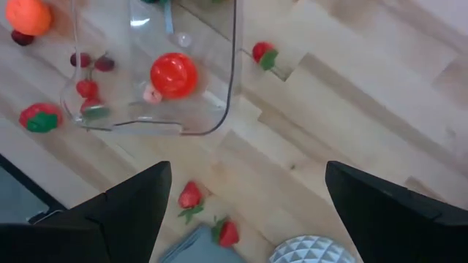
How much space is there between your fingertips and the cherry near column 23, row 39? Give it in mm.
Right now, the cherry near column 23, row 39 is 413 millimeters from the gripper tips.
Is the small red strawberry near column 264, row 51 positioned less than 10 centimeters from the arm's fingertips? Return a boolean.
False
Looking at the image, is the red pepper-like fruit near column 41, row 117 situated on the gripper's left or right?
For alignment with the red pepper-like fruit near column 41, row 117, the direction of travel is left.
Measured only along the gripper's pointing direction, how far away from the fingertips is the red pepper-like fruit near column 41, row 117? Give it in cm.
Measured along the approach axis, the fingertips are short of the red pepper-like fruit near column 41, row 117 by 21.4 centimeters.
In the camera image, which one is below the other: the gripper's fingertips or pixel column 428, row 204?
Pixel column 428, row 204 appears below the gripper's fingertips in the camera image.
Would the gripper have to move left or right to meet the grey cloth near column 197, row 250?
To line up with the grey cloth near column 197, row 250, the gripper must shift left.
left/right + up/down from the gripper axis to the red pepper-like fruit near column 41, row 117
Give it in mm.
To center the red pepper-like fruit near column 41, row 117 on the tool axis, the gripper moves 277 millimeters to the left and 43 millimeters down.
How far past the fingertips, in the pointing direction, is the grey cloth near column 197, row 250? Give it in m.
Only counting the approach direction, the grey cloth near column 197, row 250 is forward of the fingertip plane by 0.148 meters.
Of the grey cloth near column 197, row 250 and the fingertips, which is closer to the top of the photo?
The fingertips are nearer the top of the photo than the grey cloth near column 197, row 250.
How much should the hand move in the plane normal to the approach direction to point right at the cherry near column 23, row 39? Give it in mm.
The in-plane displacement from the gripper axis to the cherry near column 23, row 39 amounts to 311 millimeters to the left and 58 millimeters up.
